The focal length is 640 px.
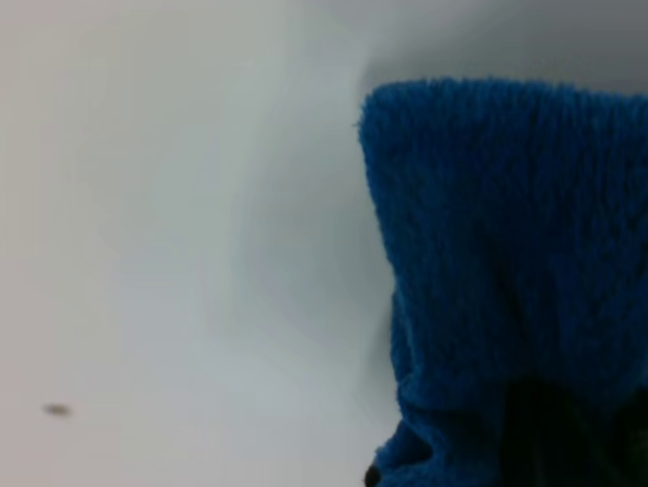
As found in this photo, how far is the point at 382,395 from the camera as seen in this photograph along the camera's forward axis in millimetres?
165

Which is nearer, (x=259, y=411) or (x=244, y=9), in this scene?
(x=244, y=9)

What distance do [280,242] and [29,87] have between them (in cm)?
6.3

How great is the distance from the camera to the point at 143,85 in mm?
135

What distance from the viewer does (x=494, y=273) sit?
0.365 feet

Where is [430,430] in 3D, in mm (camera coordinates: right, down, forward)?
(20, 35, 118)

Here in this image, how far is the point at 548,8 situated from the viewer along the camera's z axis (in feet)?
0.42

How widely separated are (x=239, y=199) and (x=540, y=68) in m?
0.07

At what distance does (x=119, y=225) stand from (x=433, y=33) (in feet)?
0.27

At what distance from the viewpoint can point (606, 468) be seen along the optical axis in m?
0.09

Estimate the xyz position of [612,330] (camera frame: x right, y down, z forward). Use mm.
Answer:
(48, 14, 108)

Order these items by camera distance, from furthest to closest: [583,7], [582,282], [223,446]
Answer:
[223,446]
[583,7]
[582,282]

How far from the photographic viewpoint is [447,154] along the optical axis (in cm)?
10.7

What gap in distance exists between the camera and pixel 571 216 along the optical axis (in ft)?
0.35

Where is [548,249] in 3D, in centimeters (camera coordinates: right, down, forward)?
(3.8, 0.1, 10.9)

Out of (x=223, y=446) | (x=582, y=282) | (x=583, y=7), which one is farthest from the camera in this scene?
(x=223, y=446)

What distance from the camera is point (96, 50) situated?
132 mm

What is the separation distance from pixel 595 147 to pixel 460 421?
0.05 metres

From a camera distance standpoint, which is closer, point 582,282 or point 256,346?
point 582,282

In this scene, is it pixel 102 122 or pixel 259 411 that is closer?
pixel 102 122

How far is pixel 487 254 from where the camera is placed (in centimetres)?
11.1

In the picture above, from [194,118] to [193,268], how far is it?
0.04 metres

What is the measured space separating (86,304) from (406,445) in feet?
0.27
